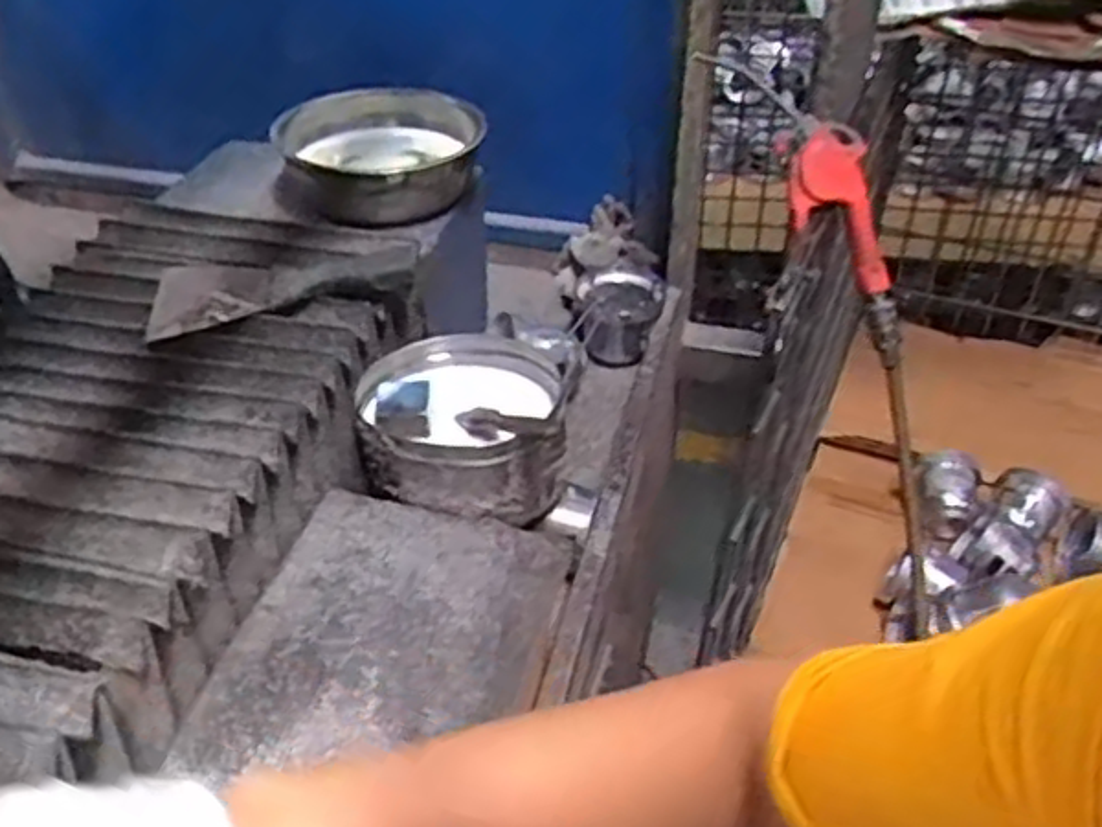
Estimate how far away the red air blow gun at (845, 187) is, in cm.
77.4
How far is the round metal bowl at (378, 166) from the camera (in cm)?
98.1
